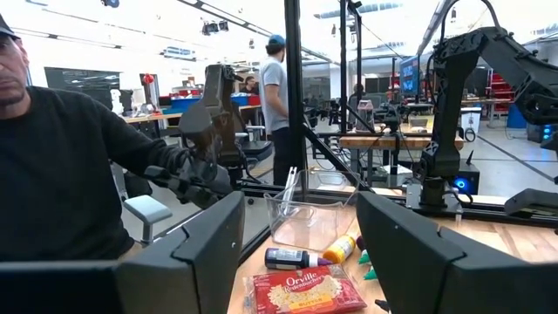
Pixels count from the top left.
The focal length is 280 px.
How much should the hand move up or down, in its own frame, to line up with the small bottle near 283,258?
29.8 cm down

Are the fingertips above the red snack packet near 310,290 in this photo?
yes

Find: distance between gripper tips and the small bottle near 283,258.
43.4 cm

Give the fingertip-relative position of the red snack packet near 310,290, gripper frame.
4.0 cm right, then 29.7 cm down, then 24.2 cm forward

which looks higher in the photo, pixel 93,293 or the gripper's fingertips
the gripper's fingertips

